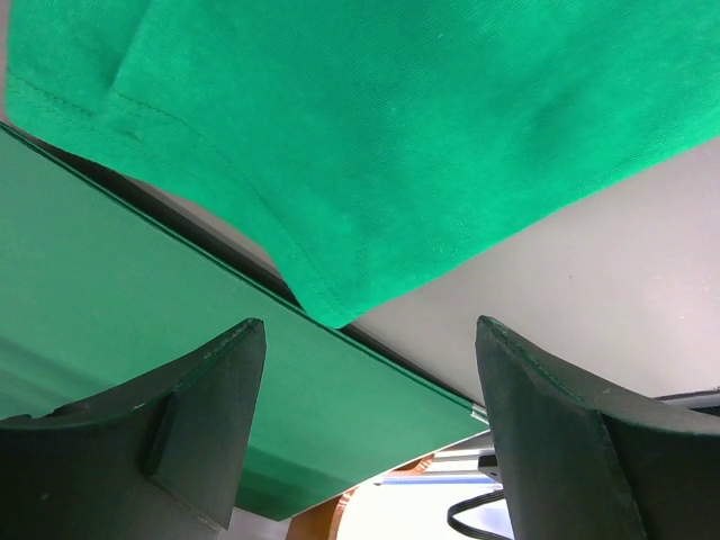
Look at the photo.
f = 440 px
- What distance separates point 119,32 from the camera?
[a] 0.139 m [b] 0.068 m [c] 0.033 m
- [a]
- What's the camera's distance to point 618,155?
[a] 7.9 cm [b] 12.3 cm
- [b]
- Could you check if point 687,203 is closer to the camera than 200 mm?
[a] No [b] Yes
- [b]
